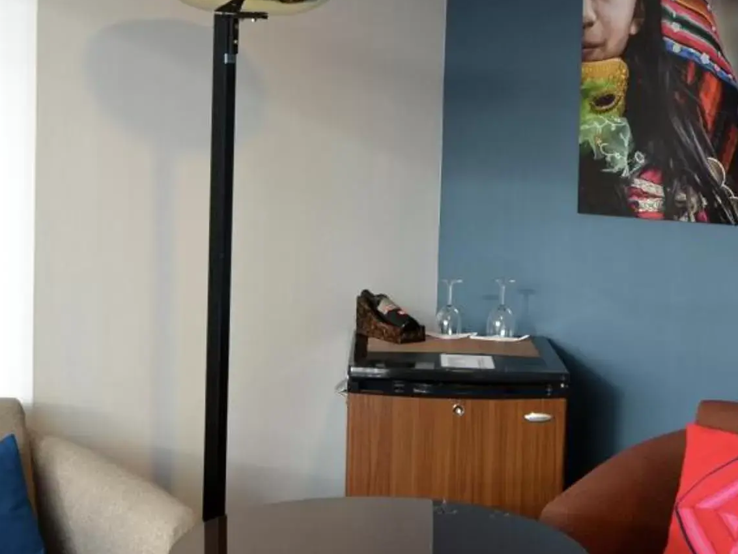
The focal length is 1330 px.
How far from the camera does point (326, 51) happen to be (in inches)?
154

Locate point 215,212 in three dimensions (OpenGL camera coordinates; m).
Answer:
(-0.38, 0.16, -3.31)

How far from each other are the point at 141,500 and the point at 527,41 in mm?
1908

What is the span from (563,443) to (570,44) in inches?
47.3

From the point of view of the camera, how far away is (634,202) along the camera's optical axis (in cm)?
379

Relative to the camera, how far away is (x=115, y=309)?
11.3 ft

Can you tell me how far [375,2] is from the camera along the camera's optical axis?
404cm

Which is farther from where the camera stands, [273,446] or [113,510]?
[273,446]

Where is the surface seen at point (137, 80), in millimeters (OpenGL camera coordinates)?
(-600, 511, -3430)

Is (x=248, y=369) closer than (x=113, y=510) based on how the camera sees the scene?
No

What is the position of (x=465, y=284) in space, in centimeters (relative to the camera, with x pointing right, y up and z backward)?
(31, -2, -426)

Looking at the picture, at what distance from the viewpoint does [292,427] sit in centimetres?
396

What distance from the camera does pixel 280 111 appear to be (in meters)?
3.81

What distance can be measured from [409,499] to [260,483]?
1074mm

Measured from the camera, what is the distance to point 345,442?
3939 millimetres

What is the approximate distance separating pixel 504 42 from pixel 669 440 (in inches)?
53.3

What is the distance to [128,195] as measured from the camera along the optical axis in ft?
11.3

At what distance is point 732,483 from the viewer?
10.6 ft

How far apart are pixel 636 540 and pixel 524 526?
643 mm

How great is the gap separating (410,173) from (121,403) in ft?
4.03
